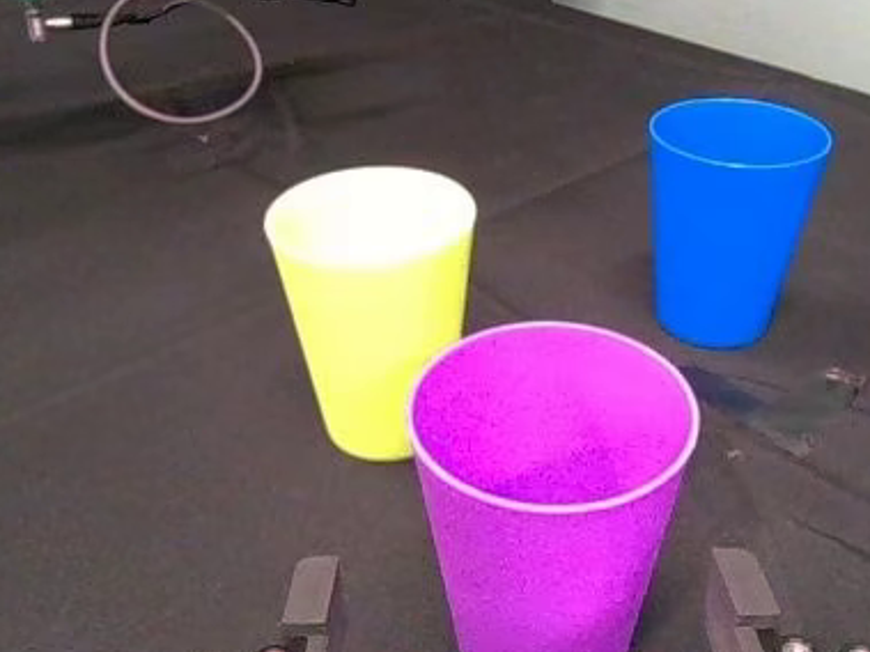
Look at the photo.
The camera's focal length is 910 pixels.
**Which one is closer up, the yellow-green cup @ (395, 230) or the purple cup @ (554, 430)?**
Weighing the yellow-green cup @ (395, 230) against the purple cup @ (554, 430) for camera distance, the nearer is the purple cup.

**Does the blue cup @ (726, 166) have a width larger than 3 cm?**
yes

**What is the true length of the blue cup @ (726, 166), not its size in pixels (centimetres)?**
From one end to the other, the blue cup @ (726, 166) is roughly 9.5 cm.

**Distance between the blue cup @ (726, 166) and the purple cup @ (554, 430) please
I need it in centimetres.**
The Euclidean distance from the blue cup @ (726, 166) to the purple cup @ (554, 430) measures 11.8 cm.

